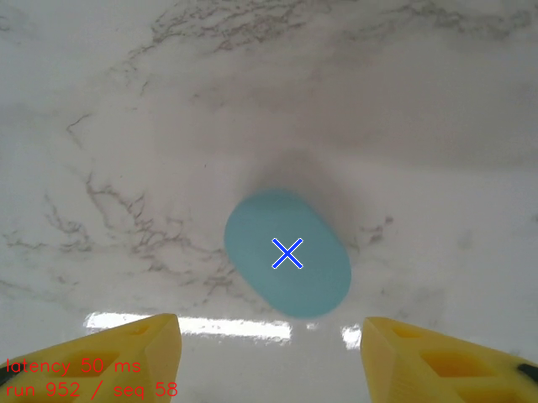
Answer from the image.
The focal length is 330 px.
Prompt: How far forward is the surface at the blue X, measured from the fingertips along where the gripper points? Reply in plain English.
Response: 43 mm or so.

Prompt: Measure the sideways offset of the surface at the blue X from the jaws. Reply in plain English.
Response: Roughly 6 mm to the right.

